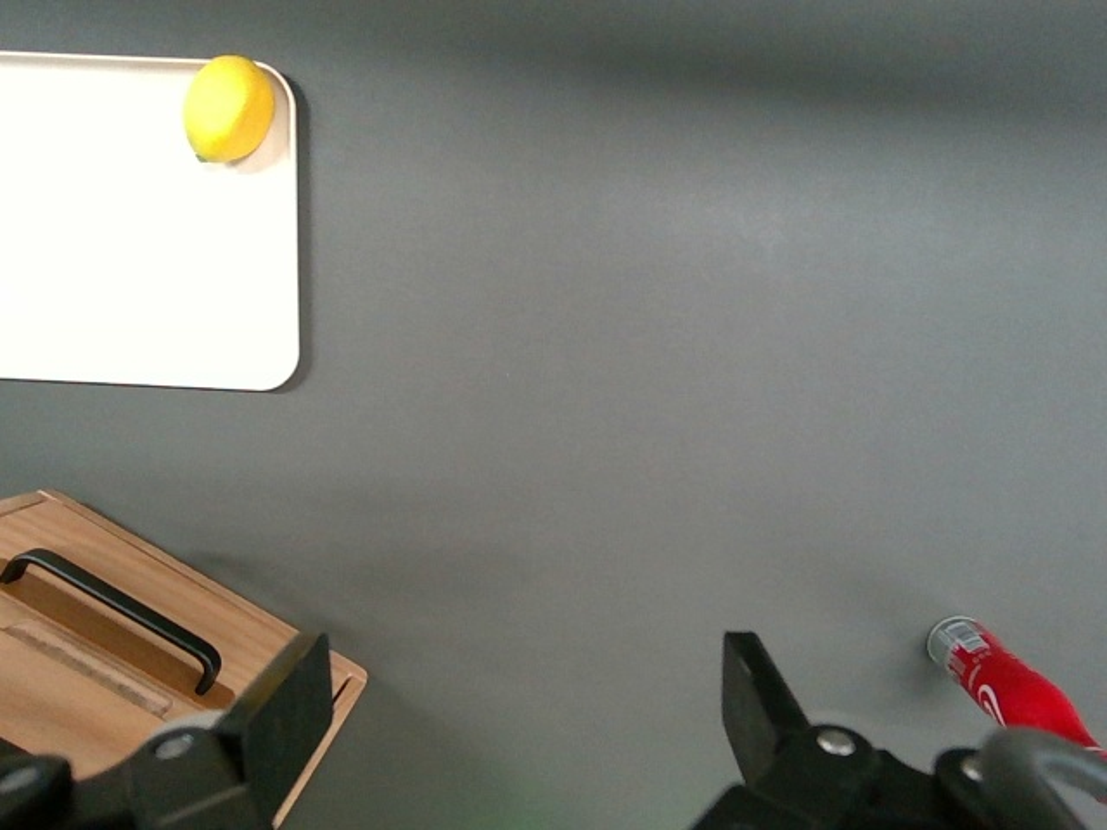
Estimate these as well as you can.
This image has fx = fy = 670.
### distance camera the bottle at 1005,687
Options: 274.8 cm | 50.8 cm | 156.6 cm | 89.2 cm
50.8 cm

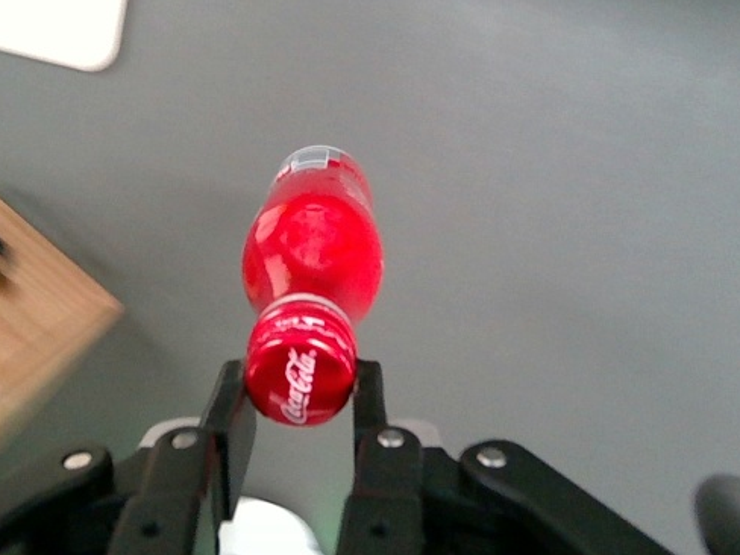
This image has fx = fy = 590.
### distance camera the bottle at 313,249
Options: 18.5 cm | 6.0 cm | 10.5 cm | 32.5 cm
18.5 cm

